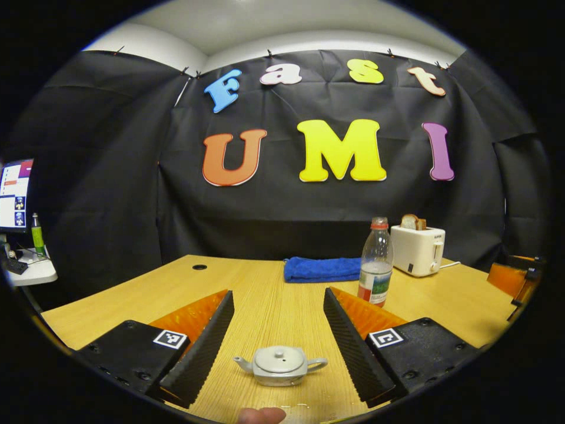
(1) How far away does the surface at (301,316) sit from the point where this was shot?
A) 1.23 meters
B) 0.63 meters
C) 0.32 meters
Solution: C
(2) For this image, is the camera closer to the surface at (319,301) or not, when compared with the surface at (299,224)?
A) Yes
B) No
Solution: A
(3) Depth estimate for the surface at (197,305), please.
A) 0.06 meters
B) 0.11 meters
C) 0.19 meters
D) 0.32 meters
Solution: B
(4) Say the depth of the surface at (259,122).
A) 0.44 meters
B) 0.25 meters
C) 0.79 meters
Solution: C
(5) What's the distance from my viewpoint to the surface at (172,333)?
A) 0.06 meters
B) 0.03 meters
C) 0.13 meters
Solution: A
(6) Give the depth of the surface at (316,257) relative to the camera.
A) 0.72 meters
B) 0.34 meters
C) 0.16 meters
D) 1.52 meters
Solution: A
